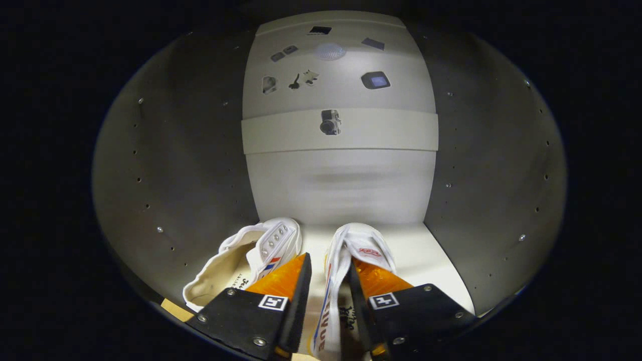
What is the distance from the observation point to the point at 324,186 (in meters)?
0.278

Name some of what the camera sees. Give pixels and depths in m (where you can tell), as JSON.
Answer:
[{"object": "cabinet floor", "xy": [432, 260], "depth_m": 0.171}, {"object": "shoe", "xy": [337, 280]}]

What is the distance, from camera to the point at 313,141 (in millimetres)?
253

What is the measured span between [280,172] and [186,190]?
0.163 meters

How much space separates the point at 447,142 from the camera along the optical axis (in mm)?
197

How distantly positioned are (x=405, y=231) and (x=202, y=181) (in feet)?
1.066

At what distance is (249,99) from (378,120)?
0.760 feet

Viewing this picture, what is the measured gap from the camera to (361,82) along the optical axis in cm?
21.1

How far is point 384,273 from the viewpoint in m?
0.104

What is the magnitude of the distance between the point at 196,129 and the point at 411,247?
35.4 cm

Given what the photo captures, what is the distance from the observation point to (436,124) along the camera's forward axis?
0.707 feet

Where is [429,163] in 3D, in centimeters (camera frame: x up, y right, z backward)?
(4.7, 17.8, -24.3)

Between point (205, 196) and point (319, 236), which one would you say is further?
point (319, 236)

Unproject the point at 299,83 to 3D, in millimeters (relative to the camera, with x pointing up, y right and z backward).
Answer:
(200, -46, -221)

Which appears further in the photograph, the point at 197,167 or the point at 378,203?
the point at 378,203

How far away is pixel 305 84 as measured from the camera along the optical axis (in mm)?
221

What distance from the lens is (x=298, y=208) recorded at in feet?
0.986
